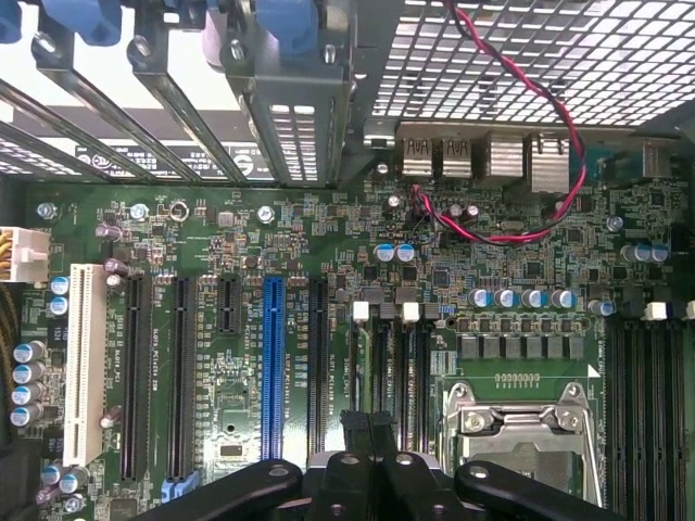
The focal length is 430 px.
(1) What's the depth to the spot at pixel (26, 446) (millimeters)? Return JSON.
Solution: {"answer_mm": 184}
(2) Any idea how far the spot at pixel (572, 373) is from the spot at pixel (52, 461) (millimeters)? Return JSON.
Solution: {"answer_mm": 245}
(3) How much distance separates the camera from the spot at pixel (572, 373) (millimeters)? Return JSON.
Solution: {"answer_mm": 207}
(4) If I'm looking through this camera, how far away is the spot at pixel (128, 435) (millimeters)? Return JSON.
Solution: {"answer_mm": 191}
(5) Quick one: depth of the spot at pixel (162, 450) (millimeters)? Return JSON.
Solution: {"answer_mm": 195}
